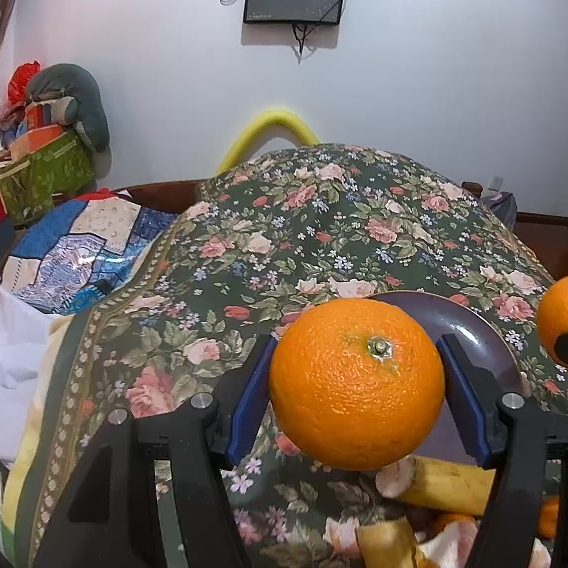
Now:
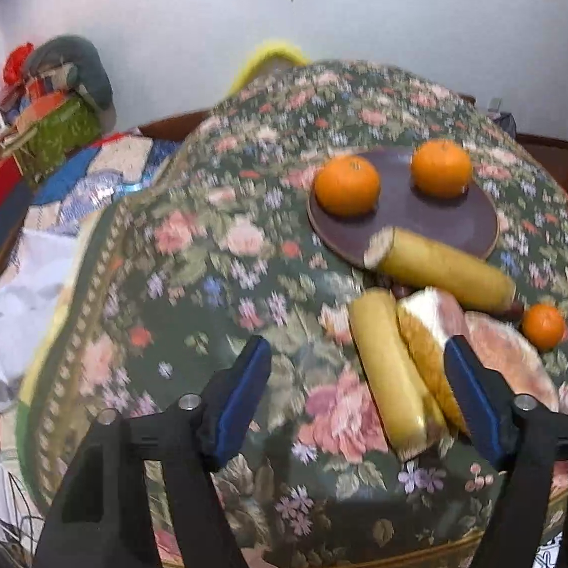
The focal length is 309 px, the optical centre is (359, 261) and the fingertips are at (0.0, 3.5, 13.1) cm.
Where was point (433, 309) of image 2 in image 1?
[453, 550]
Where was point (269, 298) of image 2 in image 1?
[267, 512]
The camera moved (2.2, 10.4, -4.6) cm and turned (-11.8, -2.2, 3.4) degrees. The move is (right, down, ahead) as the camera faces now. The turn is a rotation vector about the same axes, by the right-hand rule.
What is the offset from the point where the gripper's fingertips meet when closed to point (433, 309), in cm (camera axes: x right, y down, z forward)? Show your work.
In image 1: (453, 550)
Lens distortion: too large to triangulate
Estimated depth ≈ 17.9 cm
Right of the camera ≈ 4.4 cm
Down from the camera ≈ 2.9 cm
Offset = (right, down, depth) - fingertips = (4.4, 2.9, 17.9) - (0.0, 3.5, 13.1) = (4.4, -0.6, 4.8) cm
Is that point where the fingertips would close? no
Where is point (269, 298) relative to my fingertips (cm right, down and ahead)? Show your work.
In image 1: (267, 512)
Lens distortion: too large to triangulate
Estimated depth ≈ 22.7 cm
Right of the camera ≈ -6.8 cm
Down from the camera ≈ 2.8 cm
Offset = (right, down, depth) - fingertips = (-6.8, 2.8, 22.7) - (0.0, 3.5, 13.1) = (-6.8, -0.7, 9.6) cm
Is that point where the fingertips would close? no
